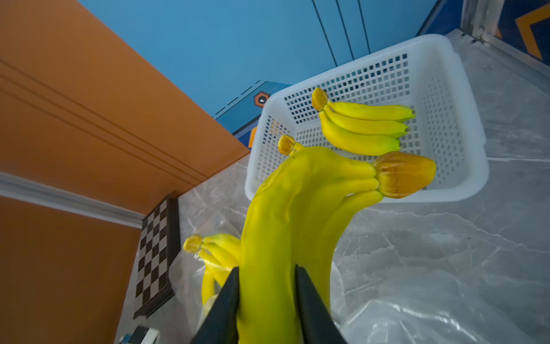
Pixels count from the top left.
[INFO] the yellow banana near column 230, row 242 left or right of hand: left
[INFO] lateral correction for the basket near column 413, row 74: right
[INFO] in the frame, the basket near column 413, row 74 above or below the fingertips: above
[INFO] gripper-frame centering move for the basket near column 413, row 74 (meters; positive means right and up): 0.263, 0.073
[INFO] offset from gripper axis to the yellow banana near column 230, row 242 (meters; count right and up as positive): -0.088, -0.238
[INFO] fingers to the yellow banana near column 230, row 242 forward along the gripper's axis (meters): 0.248
